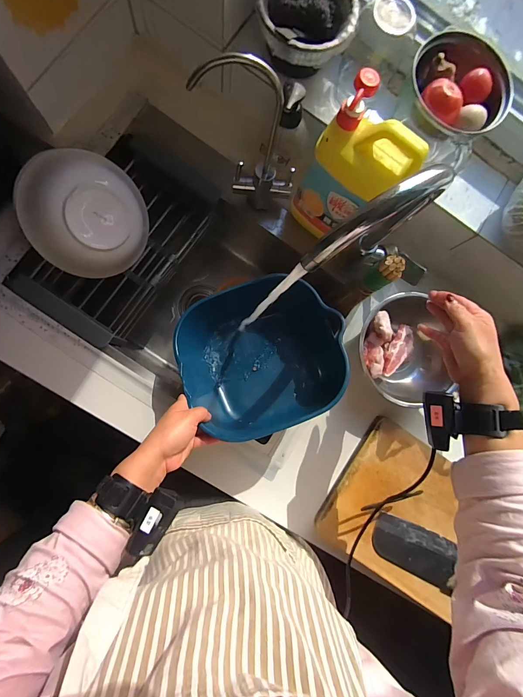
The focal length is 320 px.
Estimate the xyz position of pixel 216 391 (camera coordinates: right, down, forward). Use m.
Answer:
(-0.078, 0.075, 0.549)

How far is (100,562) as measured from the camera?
0.337 m

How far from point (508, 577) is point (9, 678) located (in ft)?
1.420

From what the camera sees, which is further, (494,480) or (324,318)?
(324,318)

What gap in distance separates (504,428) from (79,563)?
472 millimetres

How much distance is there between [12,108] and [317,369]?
2.016ft

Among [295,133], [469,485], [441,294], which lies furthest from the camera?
[295,133]

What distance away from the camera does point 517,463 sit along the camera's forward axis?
321 millimetres

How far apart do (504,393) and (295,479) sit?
37.8 centimetres

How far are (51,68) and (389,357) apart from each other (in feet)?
2.322

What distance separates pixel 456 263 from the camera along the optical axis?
2.055 feet

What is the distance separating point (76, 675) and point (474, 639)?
1.073 feet

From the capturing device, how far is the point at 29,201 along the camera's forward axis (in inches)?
20.40

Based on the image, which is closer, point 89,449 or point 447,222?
point 447,222

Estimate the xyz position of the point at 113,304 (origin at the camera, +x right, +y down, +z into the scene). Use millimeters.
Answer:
(-306, -90, 654)

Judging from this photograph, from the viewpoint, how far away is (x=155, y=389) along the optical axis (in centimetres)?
57.7

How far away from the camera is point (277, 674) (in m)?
0.226

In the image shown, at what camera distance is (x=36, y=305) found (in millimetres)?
556

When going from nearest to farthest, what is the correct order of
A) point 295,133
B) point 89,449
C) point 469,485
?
point 469,485 → point 295,133 → point 89,449

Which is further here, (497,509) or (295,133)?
(295,133)

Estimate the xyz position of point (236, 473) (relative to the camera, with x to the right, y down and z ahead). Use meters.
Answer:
(-0.046, 0.233, 0.588)

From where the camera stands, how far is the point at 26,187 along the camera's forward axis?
51.2cm

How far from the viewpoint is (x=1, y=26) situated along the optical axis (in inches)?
15.30
